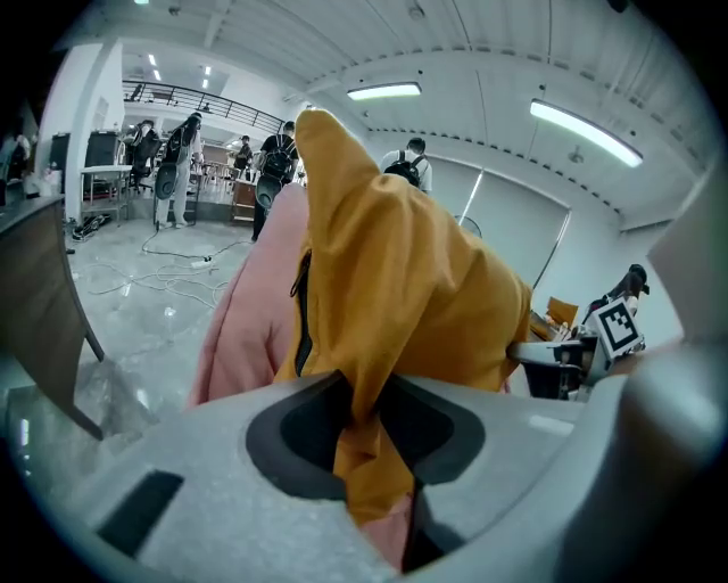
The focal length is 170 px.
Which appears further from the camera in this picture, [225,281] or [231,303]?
[225,281]

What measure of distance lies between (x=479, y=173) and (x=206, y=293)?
4.39m

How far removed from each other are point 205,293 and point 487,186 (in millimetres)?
4353

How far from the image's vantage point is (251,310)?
0.22 meters

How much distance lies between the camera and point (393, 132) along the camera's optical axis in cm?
319.8

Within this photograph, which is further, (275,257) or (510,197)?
(510,197)

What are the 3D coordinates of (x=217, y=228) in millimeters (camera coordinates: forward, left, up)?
(2134, 2311, 922)

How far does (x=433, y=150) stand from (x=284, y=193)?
3984 mm

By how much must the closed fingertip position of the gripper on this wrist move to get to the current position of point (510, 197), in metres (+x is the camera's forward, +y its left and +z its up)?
(2.265, -2.657, 1.694)

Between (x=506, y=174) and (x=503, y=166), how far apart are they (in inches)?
6.40

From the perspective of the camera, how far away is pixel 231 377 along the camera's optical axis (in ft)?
0.58

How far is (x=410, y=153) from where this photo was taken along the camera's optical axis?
52.63 inches

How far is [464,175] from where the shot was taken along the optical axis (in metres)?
2.76

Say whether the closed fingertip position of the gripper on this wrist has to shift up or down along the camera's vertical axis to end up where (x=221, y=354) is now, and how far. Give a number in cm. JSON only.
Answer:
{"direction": "down", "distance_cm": 3.7}

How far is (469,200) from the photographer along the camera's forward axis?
2824 mm

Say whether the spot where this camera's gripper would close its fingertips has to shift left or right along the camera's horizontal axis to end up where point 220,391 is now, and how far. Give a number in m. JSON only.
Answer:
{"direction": "left", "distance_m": 0.193}

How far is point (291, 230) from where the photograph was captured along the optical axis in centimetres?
26.6

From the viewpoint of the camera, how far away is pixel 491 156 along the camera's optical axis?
226.7 centimetres

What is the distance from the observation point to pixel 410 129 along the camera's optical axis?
111.57 inches

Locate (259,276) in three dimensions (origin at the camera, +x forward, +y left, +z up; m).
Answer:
(0.233, 0.157, 0.016)

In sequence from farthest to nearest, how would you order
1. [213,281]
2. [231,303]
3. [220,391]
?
1. [213,281]
2. [231,303]
3. [220,391]

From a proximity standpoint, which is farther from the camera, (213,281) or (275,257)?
(213,281)

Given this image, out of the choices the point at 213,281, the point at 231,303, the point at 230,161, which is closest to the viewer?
the point at 231,303

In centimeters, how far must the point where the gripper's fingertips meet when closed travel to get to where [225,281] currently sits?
170.9

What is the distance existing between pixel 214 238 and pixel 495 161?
4.74 metres

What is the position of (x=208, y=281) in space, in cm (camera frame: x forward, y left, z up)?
(117.7, 134.3, 4.3)

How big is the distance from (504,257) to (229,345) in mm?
3748
